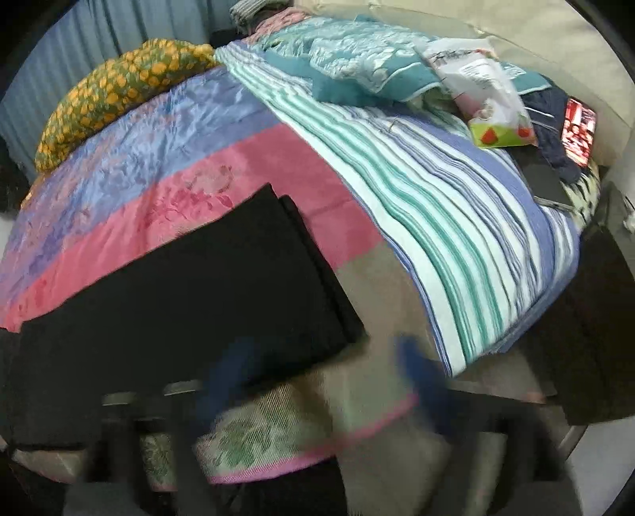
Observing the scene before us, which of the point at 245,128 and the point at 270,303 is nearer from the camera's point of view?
the point at 270,303

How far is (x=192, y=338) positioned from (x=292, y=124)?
297 millimetres

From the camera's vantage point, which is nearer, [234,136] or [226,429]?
[226,429]

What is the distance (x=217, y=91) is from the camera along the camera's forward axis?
0.441 m

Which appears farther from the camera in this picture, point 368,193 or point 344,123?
point 344,123

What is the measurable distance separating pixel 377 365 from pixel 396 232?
10.3 cm

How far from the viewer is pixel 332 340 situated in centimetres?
15.6

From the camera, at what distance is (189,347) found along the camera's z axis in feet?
0.496

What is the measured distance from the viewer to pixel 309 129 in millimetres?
283

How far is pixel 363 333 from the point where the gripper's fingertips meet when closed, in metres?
0.047

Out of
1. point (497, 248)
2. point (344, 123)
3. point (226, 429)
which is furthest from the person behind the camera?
point (344, 123)

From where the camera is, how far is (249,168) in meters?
0.253

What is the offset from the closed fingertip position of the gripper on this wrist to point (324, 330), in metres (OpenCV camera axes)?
(0.001, 0.001, 0.028)

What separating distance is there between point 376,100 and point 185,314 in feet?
1.257

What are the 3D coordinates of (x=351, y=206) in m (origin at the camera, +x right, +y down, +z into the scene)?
(0.026, -0.058, 0.209)

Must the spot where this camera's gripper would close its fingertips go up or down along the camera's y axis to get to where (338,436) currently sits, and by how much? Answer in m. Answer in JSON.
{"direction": "down", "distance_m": 0.077}

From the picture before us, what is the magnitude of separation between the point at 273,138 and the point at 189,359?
274 millimetres

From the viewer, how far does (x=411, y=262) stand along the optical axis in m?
0.177

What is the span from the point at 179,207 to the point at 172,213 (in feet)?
0.033

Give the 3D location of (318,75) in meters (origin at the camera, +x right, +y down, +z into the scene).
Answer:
(-0.005, -0.303, 0.286)

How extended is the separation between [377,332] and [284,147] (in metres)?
0.235

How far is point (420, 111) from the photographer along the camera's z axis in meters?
0.292

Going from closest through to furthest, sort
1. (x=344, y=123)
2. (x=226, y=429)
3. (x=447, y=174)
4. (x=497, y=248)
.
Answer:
(x=226, y=429), (x=497, y=248), (x=447, y=174), (x=344, y=123)

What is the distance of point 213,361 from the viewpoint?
0.481 feet

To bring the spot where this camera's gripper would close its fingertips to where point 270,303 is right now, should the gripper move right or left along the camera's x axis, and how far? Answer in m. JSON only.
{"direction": "left", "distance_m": 0.036}

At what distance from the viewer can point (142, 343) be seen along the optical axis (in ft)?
0.505

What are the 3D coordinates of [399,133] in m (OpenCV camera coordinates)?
(0.100, -0.178, 0.264)
